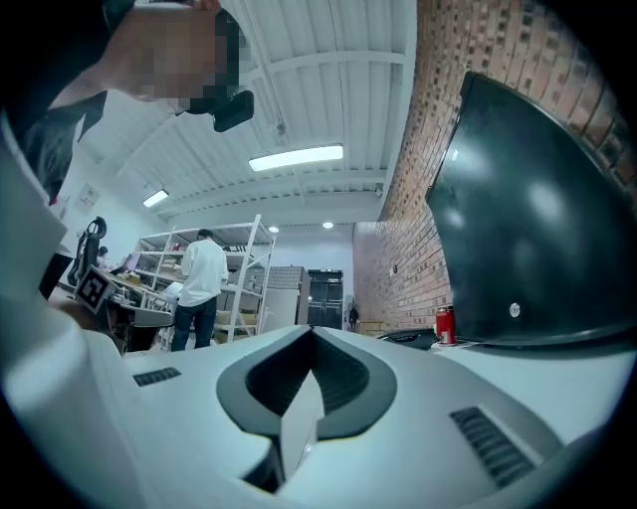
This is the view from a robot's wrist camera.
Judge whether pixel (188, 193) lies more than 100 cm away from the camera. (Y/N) Y.
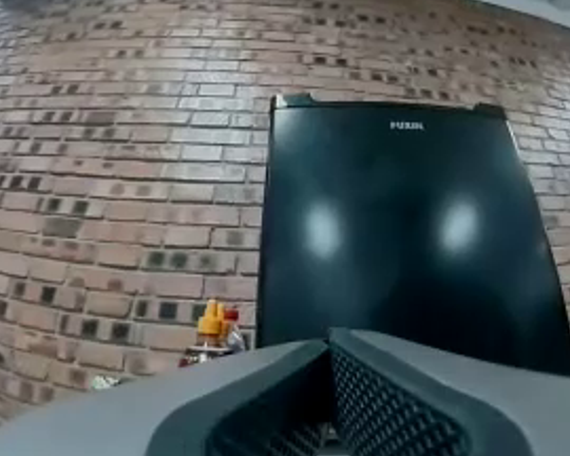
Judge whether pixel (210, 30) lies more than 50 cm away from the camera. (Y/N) Y.
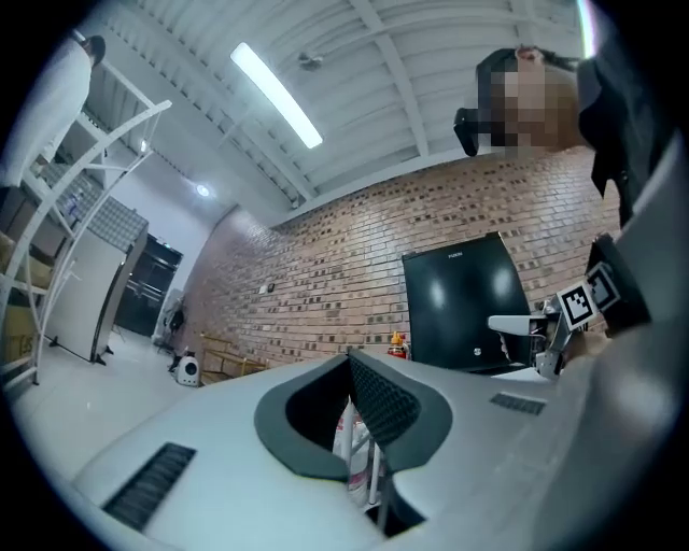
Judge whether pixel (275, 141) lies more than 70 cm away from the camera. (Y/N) Y.
